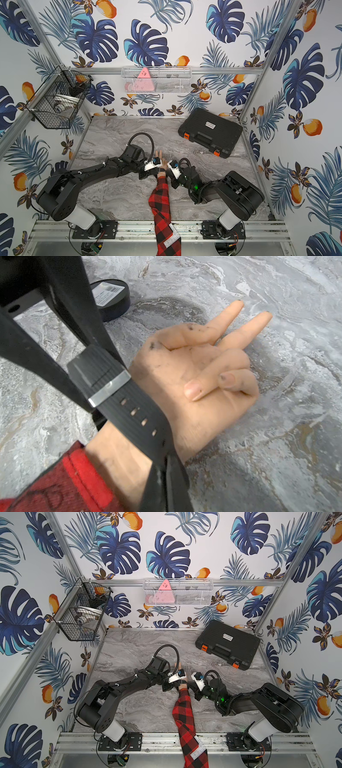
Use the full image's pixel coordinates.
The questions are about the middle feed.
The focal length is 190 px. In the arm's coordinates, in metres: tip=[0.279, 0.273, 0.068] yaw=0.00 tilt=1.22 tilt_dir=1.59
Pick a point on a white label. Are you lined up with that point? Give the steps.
White label: at (110, 298)
Where the gripper would land if lowered straight down: (173, 497)
Offset right in the picture ≈ -0.084 m
Offset up in the picture ≈ 0.220 m
Picture right, in the arm's axes = (cos(yaw), sin(yaw)) = (cos(0.00), sin(0.00)) = (1.000, 0.000)
Picture up, in the arm's axes = (-sin(yaw), cos(yaw)) = (0.000, 1.000)
Move = offset right × picture right + offset up × picture up = -0.084 × (1.000, 0.000) + 0.220 × (0.000, 1.000) = (-0.084, 0.220) m
Goal = tip + move = (0.279, 0.273) + (-0.084, 0.220) = (0.195, 0.493) m
Length of the move = √((-0.084)² + 0.220²) = 0.235 m
Lined up (within 0.02 m)? 0.235 ≥ 0.02, so no
